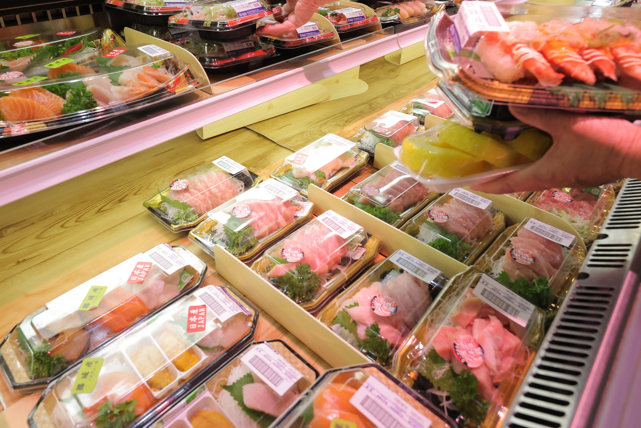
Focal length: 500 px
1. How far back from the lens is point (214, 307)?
about 47.3 centimetres
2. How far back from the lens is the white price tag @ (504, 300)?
about 46.3 centimetres
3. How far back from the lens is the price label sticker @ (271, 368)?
about 42.3 centimetres
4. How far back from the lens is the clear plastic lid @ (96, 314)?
about 46.8 centimetres
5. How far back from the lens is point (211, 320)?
about 46.7 centimetres
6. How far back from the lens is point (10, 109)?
about 42.9 centimetres
